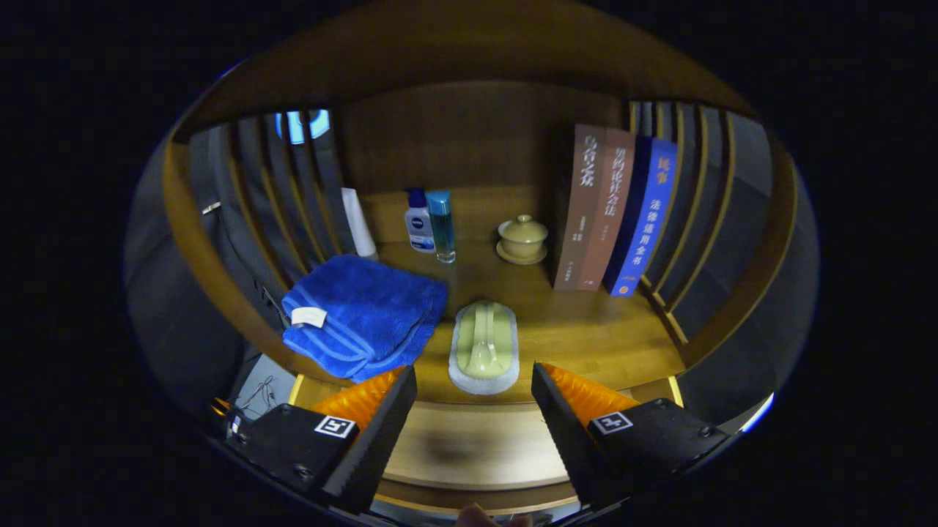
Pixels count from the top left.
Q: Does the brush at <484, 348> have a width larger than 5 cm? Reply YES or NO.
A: YES
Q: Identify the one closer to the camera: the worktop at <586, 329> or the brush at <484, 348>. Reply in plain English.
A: In this photo, of the worktop at <586, 329> and the brush at <484, 348>, the one closer to the camera is the brush.
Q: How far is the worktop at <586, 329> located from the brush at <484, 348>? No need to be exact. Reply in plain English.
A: A straight line from the worktop at <586, 329> to the brush at <484, 348> would be 6 in long.
